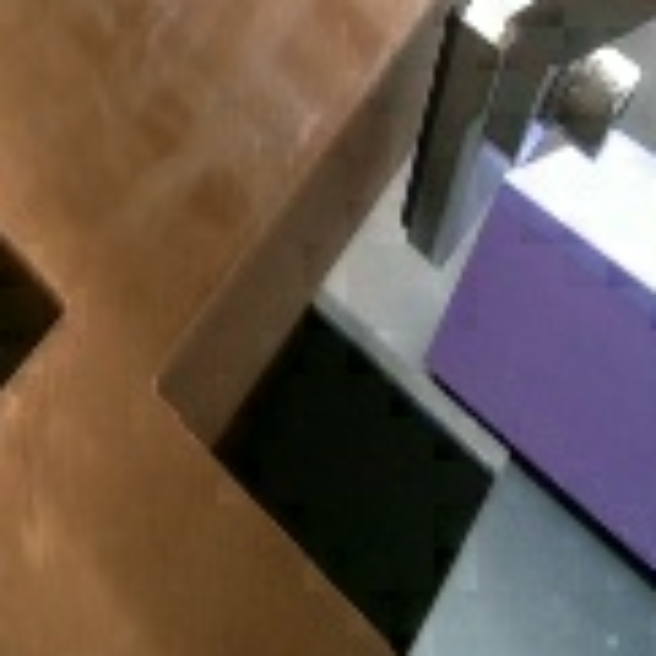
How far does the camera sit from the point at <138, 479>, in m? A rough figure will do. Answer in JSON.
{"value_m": 0.10}

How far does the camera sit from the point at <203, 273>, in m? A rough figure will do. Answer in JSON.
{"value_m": 0.11}

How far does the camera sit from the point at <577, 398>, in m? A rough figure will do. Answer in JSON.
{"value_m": 0.25}

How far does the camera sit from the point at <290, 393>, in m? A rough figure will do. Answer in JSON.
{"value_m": 0.14}

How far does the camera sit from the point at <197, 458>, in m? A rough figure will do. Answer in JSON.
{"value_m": 0.10}

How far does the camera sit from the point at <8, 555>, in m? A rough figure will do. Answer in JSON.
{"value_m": 0.09}

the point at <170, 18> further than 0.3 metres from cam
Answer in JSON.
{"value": false}

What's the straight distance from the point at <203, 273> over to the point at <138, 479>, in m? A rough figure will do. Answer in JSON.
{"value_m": 0.02}

